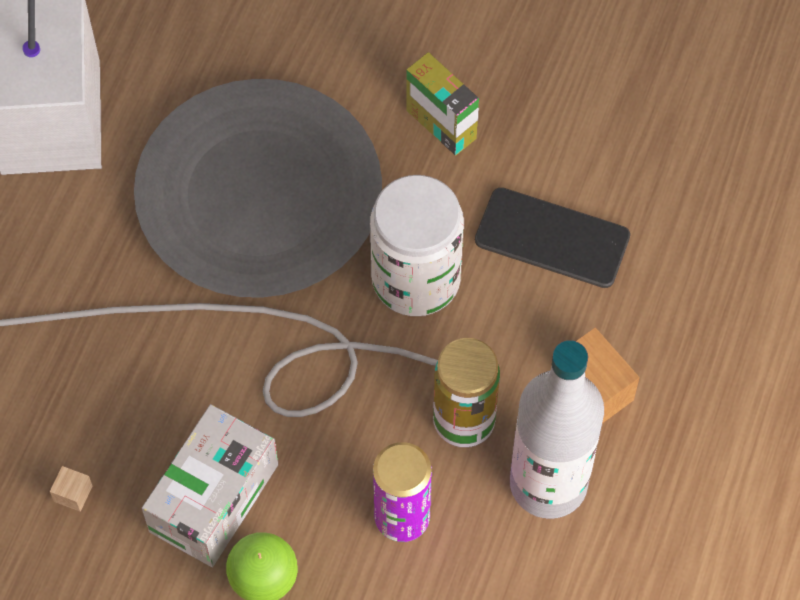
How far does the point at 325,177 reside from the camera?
7.396 feet

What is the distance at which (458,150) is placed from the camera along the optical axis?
2.264 metres

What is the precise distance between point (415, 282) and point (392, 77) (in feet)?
0.967

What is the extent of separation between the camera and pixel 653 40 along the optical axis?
2.330 meters

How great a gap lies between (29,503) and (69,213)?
31.7 cm

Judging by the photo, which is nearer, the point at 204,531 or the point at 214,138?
the point at 204,531

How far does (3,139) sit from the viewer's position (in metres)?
2.194

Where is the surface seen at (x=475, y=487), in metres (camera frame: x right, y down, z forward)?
(0.073, 0.182, 2.113)

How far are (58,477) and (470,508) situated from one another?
0.397 m

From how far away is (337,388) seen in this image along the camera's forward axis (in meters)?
2.157

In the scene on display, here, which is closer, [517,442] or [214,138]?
[517,442]

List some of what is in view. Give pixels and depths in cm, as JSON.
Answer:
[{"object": "phone", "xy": [552, 237], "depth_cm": 222.0}]

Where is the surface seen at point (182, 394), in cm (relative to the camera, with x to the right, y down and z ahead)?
(-21.5, 9.4, 215.5)

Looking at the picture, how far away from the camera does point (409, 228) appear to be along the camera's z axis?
207.0 centimetres

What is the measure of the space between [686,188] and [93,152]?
0.612 m

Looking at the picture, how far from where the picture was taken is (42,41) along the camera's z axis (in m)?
2.172

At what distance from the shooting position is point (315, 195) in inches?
88.39
